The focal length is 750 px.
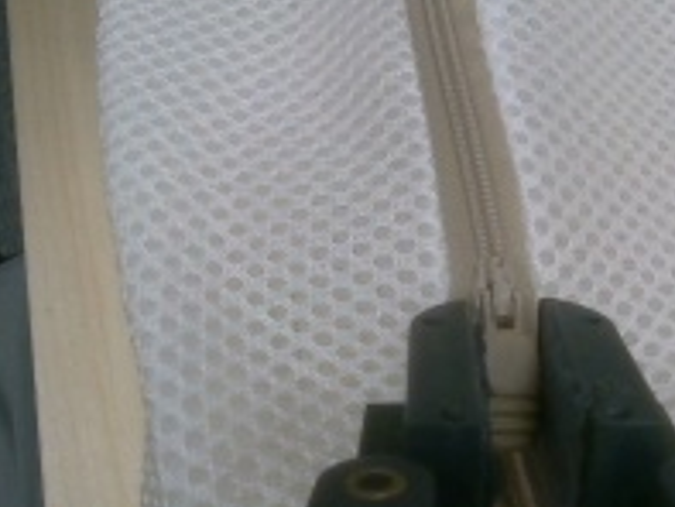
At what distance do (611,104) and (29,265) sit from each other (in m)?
0.14

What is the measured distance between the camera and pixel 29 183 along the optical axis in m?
0.20

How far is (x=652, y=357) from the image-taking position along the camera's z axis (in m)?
0.11

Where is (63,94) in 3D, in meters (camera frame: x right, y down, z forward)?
(-0.070, -0.041, 0.207)

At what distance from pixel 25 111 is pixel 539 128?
5.55 inches

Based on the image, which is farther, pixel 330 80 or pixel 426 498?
pixel 330 80

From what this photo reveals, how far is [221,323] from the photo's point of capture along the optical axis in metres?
0.11

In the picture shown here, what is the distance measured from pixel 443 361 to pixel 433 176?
0.04 m

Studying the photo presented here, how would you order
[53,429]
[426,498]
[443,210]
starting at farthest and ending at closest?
1. [53,429]
2. [443,210]
3. [426,498]

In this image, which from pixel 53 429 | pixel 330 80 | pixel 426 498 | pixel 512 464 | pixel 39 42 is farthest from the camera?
pixel 39 42

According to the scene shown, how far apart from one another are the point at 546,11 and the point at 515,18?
0.40 inches

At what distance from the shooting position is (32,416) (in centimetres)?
22.5

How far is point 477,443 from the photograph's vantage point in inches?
2.80

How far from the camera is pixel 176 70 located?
143 millimetres

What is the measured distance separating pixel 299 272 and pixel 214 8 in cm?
7.1

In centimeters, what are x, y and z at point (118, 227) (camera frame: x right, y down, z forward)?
(-3.4, -0.4, 12.4)

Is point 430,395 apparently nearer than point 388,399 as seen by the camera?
Yes

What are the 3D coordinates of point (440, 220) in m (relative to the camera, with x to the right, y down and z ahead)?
(0.016, -0.005, 0.113)

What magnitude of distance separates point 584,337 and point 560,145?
5.5 cm

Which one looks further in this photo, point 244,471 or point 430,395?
point 244,471

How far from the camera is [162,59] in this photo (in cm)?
14.7

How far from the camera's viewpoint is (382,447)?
0.08 metres

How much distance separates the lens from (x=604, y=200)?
132 millimetres
